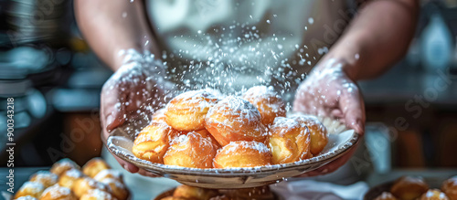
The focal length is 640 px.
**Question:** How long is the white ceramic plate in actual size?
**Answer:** It measures roughly 10.5 inches.

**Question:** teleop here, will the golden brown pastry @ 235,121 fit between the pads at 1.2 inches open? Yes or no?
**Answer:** no

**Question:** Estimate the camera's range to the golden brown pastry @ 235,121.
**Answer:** Around 29.8 inches.

